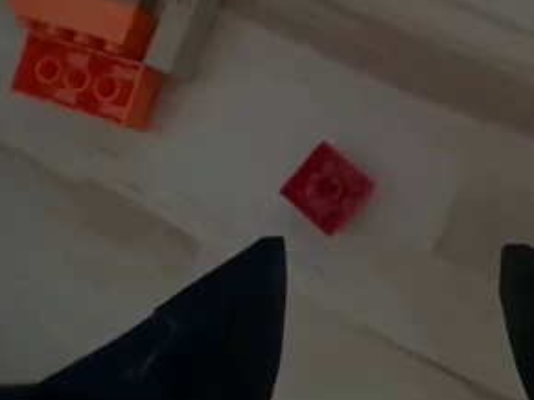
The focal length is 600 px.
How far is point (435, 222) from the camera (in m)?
0.287
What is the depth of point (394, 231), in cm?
28.9
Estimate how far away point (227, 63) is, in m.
0.303
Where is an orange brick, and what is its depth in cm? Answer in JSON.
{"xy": [67, 15], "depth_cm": 28.2}
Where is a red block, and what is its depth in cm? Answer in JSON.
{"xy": [328, 188], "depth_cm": 27.4}
